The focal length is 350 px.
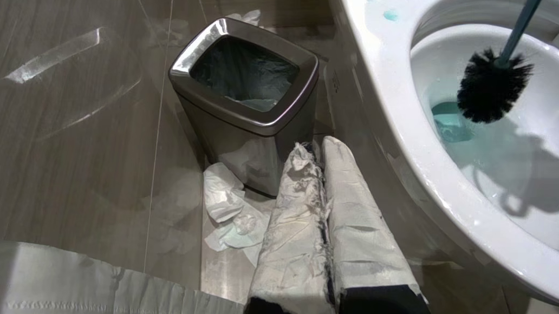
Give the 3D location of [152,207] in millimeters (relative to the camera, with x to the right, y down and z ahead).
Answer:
(-194, 78, 543)

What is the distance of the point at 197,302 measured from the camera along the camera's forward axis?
34.9 cm

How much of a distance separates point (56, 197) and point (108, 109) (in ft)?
0.47

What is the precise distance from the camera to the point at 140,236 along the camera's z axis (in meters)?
0.49

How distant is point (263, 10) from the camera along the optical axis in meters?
1.04

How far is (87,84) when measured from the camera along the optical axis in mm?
396

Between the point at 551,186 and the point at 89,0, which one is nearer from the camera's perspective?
the point at 89,0

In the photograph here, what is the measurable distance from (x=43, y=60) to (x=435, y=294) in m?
0.76

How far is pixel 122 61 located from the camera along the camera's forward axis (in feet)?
1.59

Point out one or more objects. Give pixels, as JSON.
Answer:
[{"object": "water", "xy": [449, 125]}]

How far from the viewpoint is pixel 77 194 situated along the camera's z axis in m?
0.36

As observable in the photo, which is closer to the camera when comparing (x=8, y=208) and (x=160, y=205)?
(x=8, y=208)

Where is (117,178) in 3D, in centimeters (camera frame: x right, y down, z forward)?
(-20.1, 2.7, 44.3)

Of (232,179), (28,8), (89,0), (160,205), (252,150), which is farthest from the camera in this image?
(232,179)

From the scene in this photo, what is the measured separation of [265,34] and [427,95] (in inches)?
11.99

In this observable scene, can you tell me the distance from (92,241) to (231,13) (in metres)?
0.83

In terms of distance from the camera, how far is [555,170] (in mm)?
503

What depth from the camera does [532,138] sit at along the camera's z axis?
0.54 m
